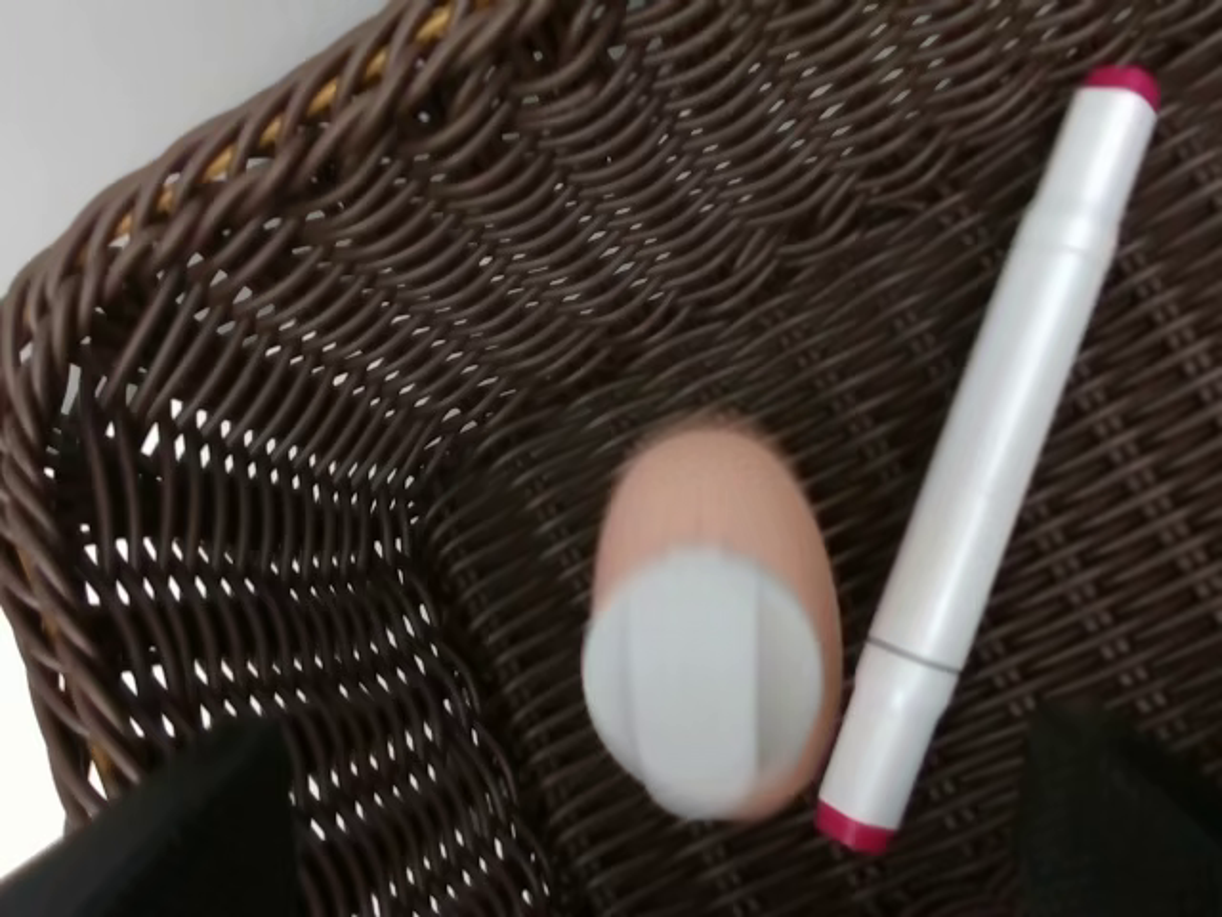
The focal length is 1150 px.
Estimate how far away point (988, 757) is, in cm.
22.8
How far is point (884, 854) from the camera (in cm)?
23.0
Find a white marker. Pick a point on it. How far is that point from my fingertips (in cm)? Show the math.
Where the fingertips would meet: pixel (653, 749), depth ≈ 12.4 cm
White marker: pixel (991, 449), depth ≈ 21.7 cm
Ahead = object depth - fingertip depth = 21.7 - 12.4 = 9.3 cm
Right of the fingertips ≈ 6.6 cm
Down from the fingertips ≈ -3.3 cm
Distance = √(ahead² + right² + down²) = √(9.3² + 6.6² + (-3.3)²) = 11.9 cm
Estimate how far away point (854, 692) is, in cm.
22.4
